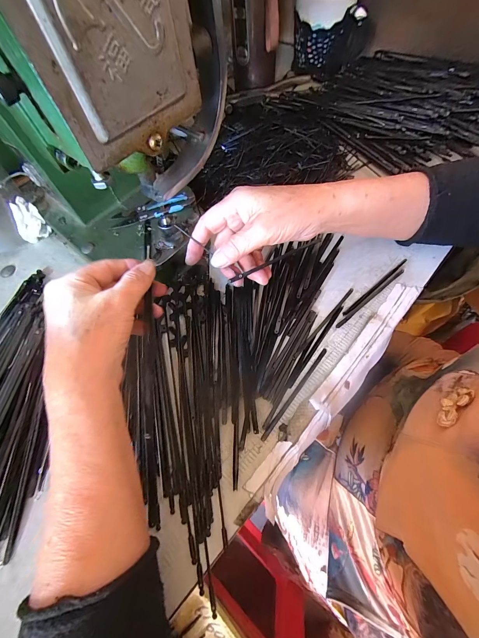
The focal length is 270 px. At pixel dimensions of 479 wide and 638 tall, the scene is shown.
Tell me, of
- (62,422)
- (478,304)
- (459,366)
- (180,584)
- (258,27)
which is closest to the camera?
(62,422)

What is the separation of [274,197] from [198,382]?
17.6cm

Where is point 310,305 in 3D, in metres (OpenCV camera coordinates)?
(0.073, -0.013, 0.278)

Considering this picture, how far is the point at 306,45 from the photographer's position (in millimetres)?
436

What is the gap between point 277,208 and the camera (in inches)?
8.87

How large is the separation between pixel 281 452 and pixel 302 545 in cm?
20.1

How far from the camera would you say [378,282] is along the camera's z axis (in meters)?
0.285

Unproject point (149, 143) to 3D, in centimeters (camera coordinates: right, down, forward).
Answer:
(-5.8, -11.4, 17.5)

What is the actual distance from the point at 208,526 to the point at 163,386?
0.385ft

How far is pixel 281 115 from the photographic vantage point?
1.246 ft

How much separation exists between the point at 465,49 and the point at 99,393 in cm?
63.6

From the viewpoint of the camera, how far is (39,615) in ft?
0.396

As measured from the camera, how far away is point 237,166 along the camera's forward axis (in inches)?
13.96

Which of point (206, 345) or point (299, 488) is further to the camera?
point (299, 488)

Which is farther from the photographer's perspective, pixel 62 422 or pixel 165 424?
pixel 165 424

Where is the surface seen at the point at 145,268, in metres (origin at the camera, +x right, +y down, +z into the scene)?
(-0.080, -0.043, 0.230)

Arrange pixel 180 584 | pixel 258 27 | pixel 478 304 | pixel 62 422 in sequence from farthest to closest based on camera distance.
pixel 478 304
pixel 258 27
pixel 180 584
pixel 62 422

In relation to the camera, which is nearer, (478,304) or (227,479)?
(227,479)

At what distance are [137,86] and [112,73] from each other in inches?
0.61

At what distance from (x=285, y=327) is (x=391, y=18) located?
492mm

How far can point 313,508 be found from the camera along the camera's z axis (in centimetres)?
32.5

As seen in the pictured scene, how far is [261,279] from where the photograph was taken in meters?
0.262

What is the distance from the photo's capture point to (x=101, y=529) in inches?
5.48
